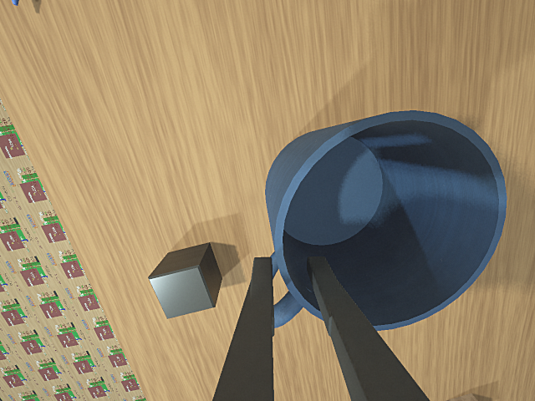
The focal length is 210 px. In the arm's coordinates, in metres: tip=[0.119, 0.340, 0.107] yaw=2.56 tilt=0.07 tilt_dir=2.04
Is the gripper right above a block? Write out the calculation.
Block: pixel (187, 281)
Spot straight below the gripper: (277, 221)
Gap right in the picture ≈ -0.060 m
Gap up in the picture ≈ -0.025 m
Picture right, in the arm's axes = (cos(yaw), sin(yaw)) = (cos(2.56), sin(2.56)) = (-0.836, 0.549)
Picture up, in the arm's axes = (-sin(yaw), cos(yaw)) = (-0.549, -0.836)
Move = gap right × picture right + gap up × picture up = -0.060 × (-0.836, 0.549) + (-0.025) × (-0.549, -0.836) = (0.064, -0.012) m
Target = tip + move = (0.119, 0.340) + (0.064, -0.012) = (0.183, 0.328) m
Distance to move = √(0.064² + (-0.012)²) = 0.065 m
Lined up (within 0.02 m)? 0.065 ≥ 0.02, so no
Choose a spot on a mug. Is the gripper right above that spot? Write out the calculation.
Mug: pixel (385, 214)
Spot straight below the gripper: (277, 221)
Gap right in the picture ≈ 0.075 m
Gap up in the picture ≈ 0.010 m
Picture right, in the arm's axes = (cos(yaw), sin(yaw)) = (cos(2.56), sin(2.56)) = (-0.836, 0.549)
Picture up, in the arm's axes = (-sin(yaw), cos(yaw)) = (-0.549, -0.836)
Move = gap right × picture right + gap up × picture up = 0.075 × (-0.836, 0.549) + 0.010 × (-0.549, -0.836) = (-0.068, 0.033) m
Target = tip + move = (0.119, 0.340) + (-0.068, 0.033) = (0.051, 0.373) m
Distance to move = √((-0.068)² + 0.033²) = 0.076 m
Lined up (within 0.02 m)? 0.076 ≥ 0.02, so no
